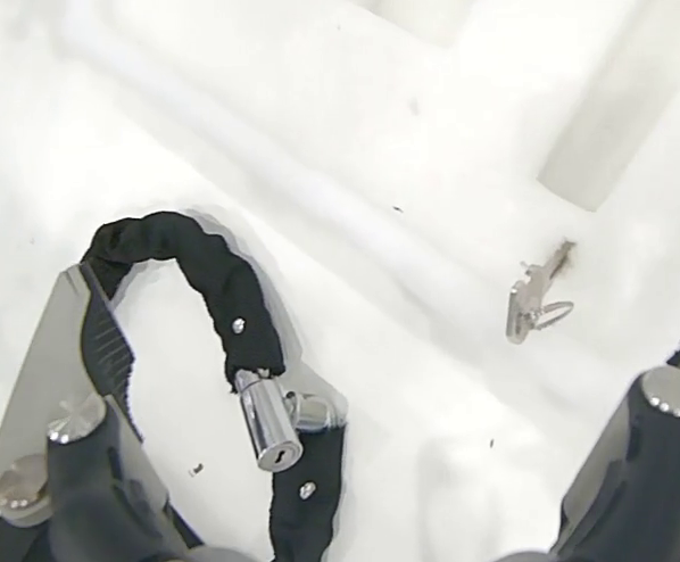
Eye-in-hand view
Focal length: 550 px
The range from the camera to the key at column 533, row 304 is 0.171 m.
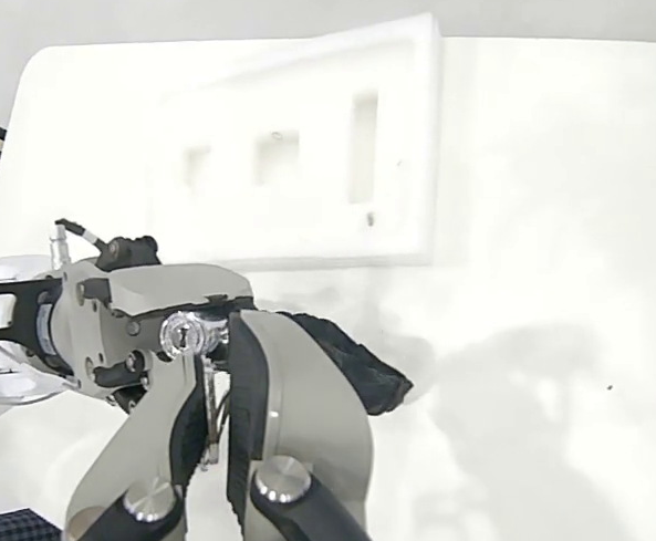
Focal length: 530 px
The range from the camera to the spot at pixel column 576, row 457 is 0.413 m.
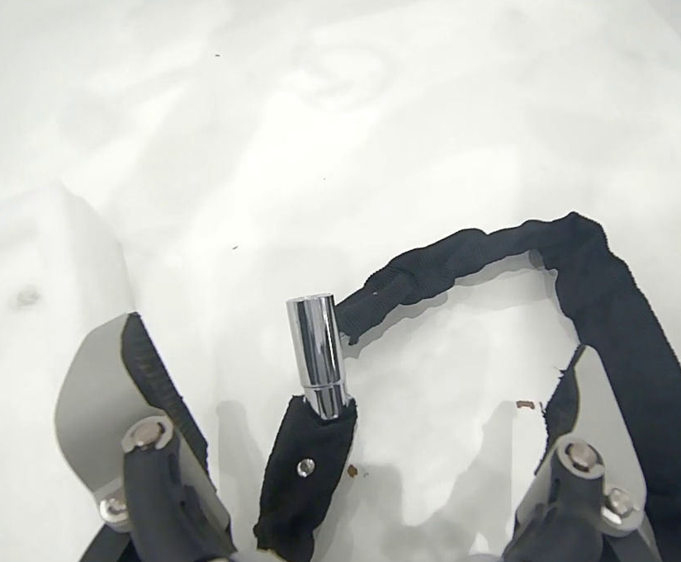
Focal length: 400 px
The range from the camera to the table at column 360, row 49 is 0.303 m.
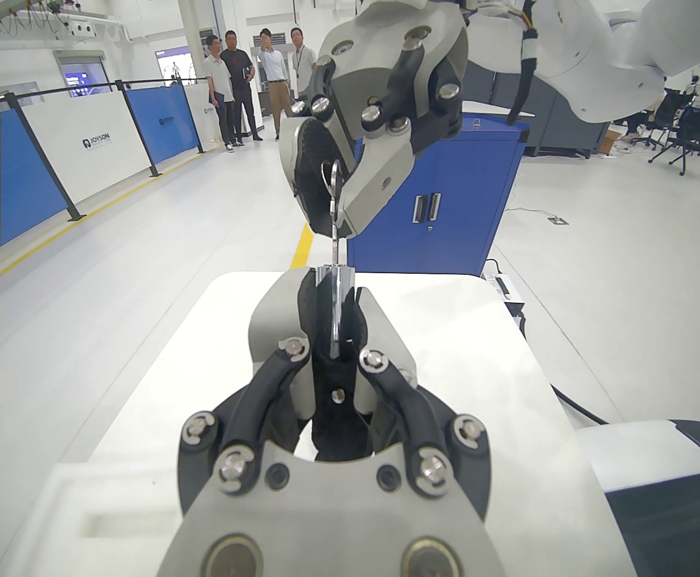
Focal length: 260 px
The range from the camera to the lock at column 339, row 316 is 0.117 m.
